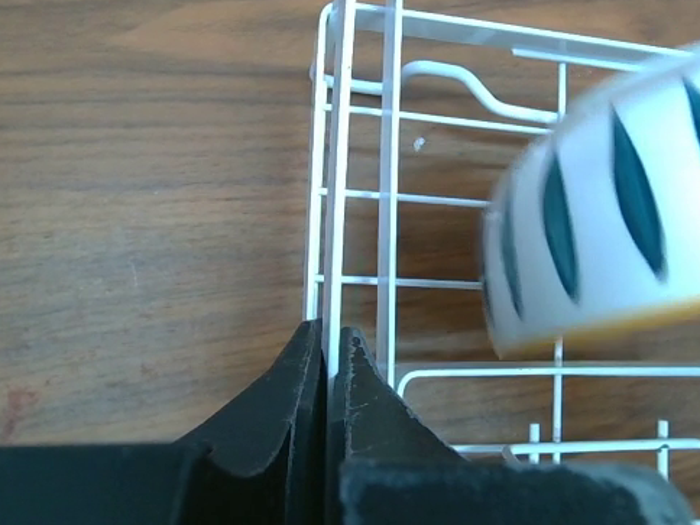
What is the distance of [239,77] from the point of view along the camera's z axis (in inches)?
8.44

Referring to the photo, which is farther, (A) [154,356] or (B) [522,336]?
(A) [154,356]

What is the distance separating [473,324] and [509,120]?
8.6cm

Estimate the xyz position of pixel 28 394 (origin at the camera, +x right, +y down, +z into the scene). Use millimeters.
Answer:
(-113, 46, 200)

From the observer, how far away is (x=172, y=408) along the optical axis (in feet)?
0.296

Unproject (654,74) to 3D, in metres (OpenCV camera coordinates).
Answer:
(0.070, -0.043, 0.126)

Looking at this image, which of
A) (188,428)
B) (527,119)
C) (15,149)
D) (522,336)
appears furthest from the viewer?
(527,119)

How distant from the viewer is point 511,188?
0.158 m

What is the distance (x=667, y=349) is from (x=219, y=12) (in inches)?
9.21

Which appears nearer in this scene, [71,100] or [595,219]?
[595,219]

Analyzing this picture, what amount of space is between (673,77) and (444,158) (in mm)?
112

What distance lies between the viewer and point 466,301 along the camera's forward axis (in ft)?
0.751

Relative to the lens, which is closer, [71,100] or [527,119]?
[71,100]

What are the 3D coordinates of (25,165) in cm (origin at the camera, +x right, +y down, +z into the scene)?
(-11.6, -3.5, 20.1)

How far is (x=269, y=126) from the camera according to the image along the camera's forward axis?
0.216 m

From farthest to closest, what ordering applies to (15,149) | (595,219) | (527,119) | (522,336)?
(527,119) → (15,149) → (522,336) → (595,219)

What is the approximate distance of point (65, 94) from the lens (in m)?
0.204

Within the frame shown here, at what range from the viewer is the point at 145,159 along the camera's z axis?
20.8 centimetres

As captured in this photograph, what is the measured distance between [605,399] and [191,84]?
0.693 ft

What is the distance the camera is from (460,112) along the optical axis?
230 mm

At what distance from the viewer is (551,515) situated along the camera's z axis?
0.037m

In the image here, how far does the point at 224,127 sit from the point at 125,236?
5.4 centimetres

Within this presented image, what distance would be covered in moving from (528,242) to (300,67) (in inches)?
4.73
